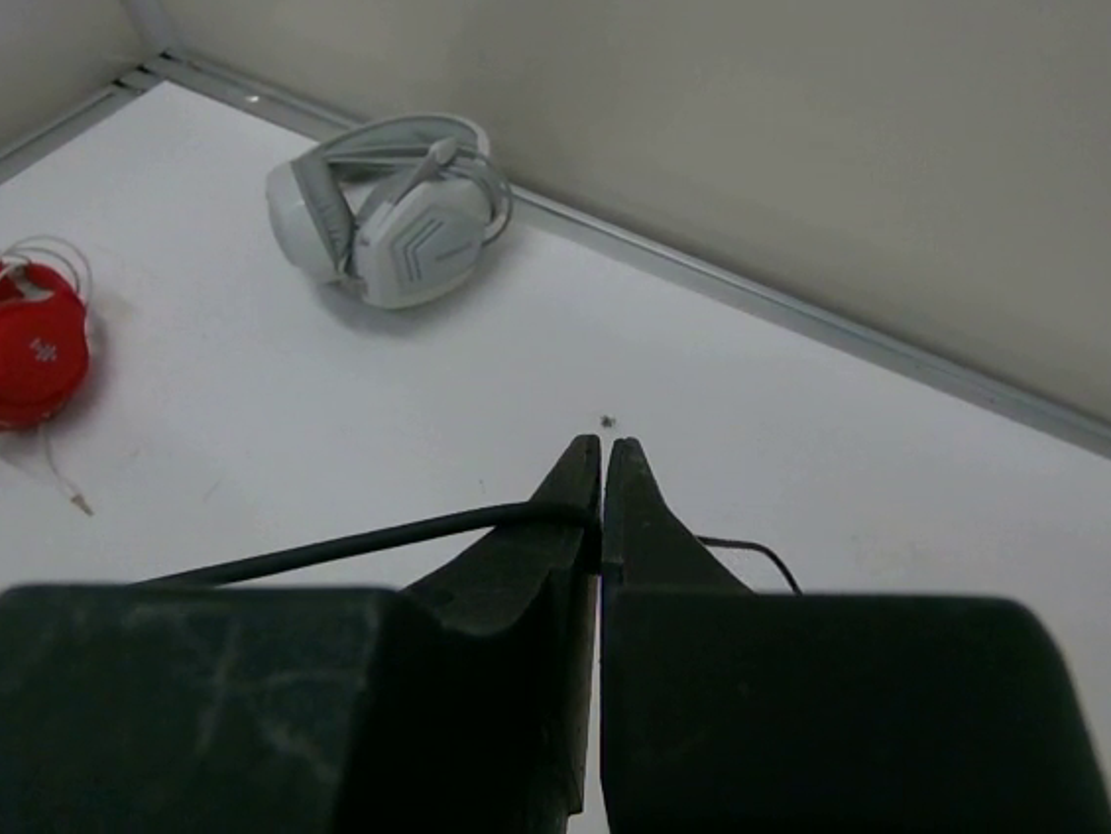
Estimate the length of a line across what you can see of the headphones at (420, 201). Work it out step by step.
Physical span ≈ 16.5 cm
Edge pixels: (290, 261), (496, 167)
Span in the image = √((496 − 290)² + (261 − 167)²) = 226 px
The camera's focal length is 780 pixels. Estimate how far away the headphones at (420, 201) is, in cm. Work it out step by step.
Distance from the camera = focal length × physical span / span in the image = 780 × 16.5 / 226 = 56.9 cm
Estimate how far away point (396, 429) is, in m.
0.53
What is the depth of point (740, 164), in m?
0.58
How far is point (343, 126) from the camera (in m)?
0.75
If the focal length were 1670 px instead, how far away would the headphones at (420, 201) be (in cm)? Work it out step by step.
Distance from the camera = focal length × physical span / span in the image = 1670 × 16.5 / 226 = 121.9 cm
